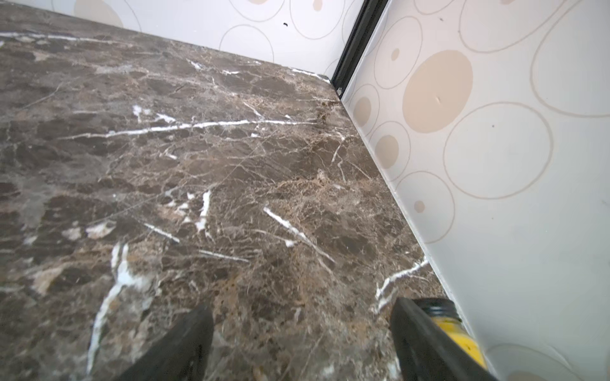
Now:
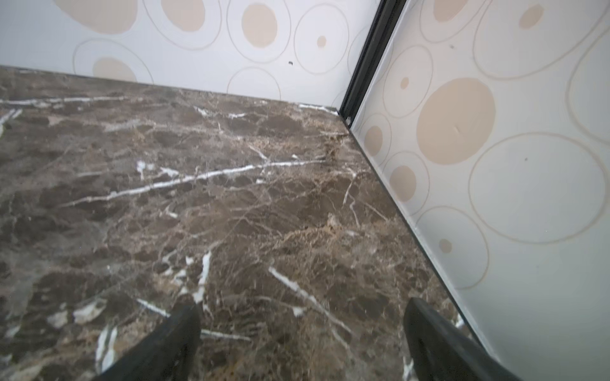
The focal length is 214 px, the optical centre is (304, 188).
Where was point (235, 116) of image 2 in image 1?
[229, 73]
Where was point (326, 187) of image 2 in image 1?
[316, 147]
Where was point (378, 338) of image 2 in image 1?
[357, 268]
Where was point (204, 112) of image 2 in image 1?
[197, 66]
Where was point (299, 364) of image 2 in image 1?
[290, 282]
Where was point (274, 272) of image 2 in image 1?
[269, 212]
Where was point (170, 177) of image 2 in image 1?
[167, 123]
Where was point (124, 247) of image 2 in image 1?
[127, 180]
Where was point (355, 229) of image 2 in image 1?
[341, 183]
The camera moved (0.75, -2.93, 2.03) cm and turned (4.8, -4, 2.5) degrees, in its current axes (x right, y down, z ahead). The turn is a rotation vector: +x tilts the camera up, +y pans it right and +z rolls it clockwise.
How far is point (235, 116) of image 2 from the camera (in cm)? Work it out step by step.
Match in image 1: (229, 73)
Lens distortion: small, but non-square pixels can throw off triangulation
Depth ≈ 33.3 cm
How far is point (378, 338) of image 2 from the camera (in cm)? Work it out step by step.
Match in image 1: (357, 268)
Lens distortion: small, but non-square pixels can throw off triangulation
Depth ≈ 17.8 cm
